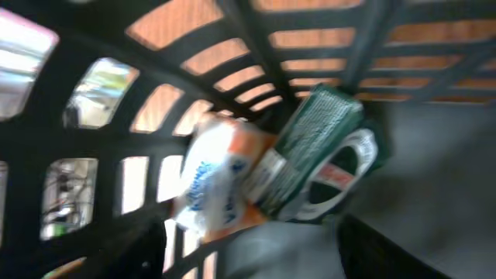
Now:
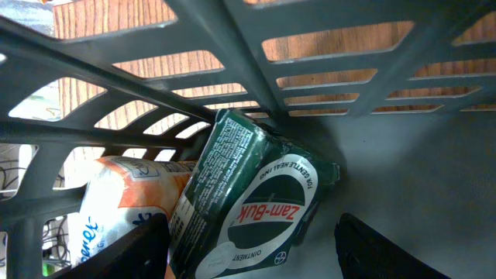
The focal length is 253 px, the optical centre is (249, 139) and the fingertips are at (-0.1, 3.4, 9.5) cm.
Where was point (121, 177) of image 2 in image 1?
[231, 125]
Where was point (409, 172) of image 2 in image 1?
[458, 163]
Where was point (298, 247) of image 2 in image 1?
[337, 215]
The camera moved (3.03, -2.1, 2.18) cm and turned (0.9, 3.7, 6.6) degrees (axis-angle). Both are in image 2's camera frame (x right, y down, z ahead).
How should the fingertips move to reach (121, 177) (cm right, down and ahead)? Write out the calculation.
In image 1: (231, 125)
Lens distortion: small
Corrected for the turn = (231, 125) rotated by (-0.9, -3.7, -6.6) degrees = (213, 132)
Parallax in x = 213 − 121 = 92 px
Pixels from centre = 213 − 249 = -36 px
Depth = (focal length × move right − pixels from centre × move ahead) ÷ parallax = (253 × 3.03 − (-36) × 2.18) ÷ 92 = (766.59 − (-78.48)) ÷ 92 = 845.07 ÷ 92 = 9.2 cm
Right of the camera = (x − centre x) × depth ÷ focal length = (121 − 249) × 9.2 ÷ 253 = -4.7 cm
Down from the camera = (y − centre y) × depth ÷ focal length = (177 − 139) × 9.2 ÷ 253 = 1.4 cm
Offset = (right, down, depth) − fingertips = (-4.7, 1.4, 9.2) − (-0.1, 3.4, 9.5) = (-4.6, -2.0, -0.3) cm
Would the fingertips close on that exact spot? no
